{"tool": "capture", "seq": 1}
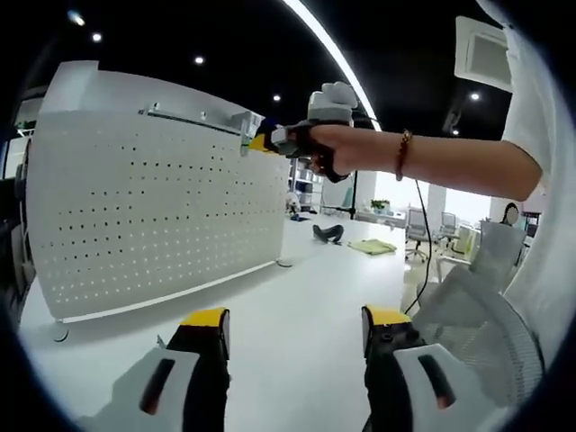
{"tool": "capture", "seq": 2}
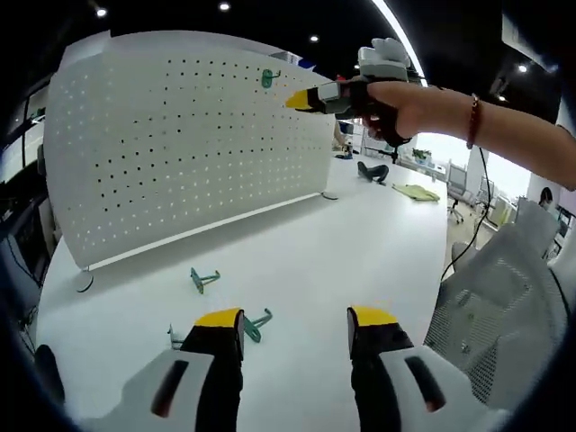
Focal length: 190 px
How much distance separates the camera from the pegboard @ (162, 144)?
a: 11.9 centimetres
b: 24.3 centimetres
b
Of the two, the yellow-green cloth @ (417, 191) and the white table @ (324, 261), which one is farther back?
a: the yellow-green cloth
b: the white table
a
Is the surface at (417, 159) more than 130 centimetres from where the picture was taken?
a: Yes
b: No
a
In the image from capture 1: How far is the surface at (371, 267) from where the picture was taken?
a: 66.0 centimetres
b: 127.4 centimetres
a
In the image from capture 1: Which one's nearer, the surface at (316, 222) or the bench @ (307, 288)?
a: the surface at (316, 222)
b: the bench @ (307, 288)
b
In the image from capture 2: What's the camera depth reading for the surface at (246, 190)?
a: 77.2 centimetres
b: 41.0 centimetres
b
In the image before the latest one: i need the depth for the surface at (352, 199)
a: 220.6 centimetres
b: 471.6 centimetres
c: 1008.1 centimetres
a
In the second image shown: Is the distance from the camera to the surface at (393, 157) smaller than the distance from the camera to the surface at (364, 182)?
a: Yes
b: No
b
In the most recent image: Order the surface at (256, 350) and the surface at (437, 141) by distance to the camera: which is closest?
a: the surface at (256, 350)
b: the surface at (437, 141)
a
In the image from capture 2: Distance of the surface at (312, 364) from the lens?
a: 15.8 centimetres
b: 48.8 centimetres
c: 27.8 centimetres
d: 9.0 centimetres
a
